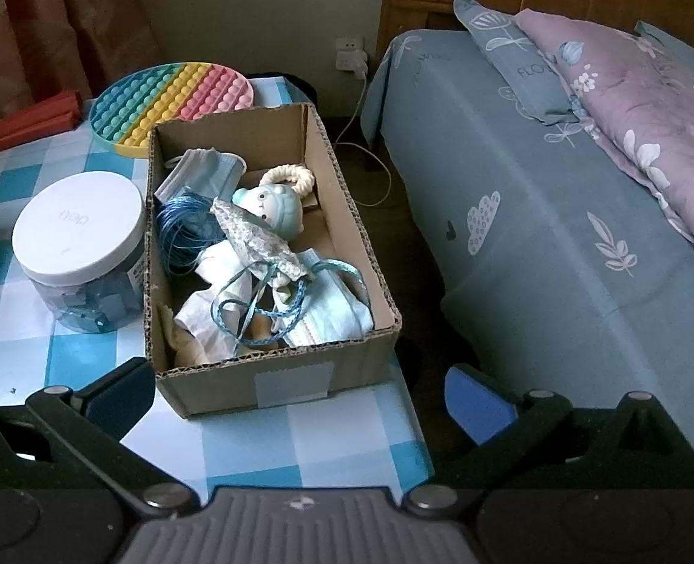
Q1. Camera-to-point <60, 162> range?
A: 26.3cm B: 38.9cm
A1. B

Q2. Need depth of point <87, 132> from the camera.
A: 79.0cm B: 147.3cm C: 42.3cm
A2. C

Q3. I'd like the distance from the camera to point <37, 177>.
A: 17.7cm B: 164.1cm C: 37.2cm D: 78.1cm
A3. C

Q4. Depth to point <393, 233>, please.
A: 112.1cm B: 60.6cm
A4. A

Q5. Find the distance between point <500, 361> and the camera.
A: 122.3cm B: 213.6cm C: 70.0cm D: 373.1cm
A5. C

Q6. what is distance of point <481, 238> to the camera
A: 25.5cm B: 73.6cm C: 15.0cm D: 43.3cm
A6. B

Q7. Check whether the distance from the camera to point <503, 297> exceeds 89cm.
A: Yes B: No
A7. B

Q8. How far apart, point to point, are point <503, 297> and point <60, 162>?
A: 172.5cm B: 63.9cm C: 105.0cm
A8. B

